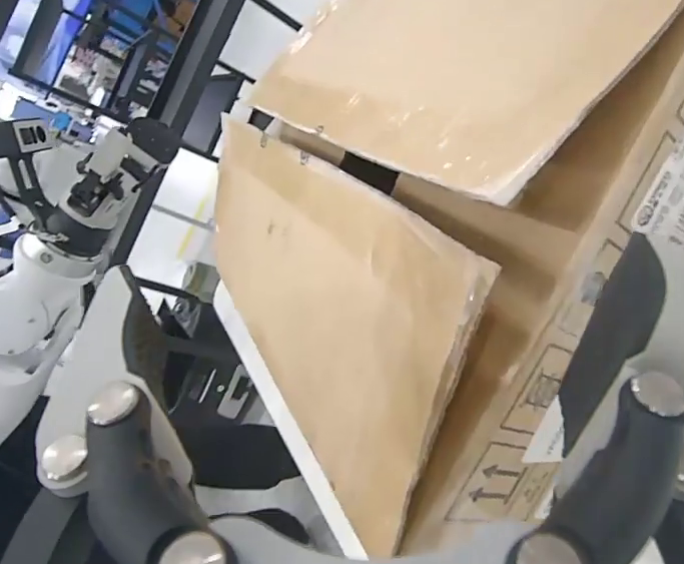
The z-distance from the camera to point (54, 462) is 3 in.
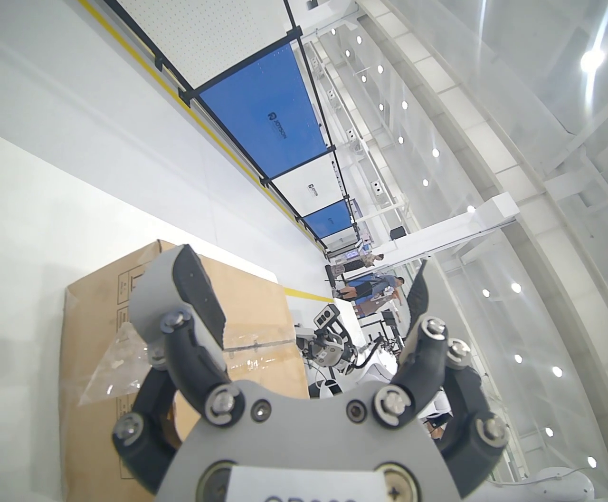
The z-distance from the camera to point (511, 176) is 163 in.
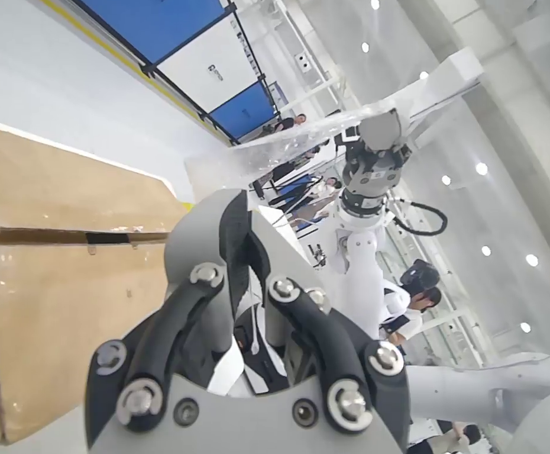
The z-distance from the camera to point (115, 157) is 67 in.
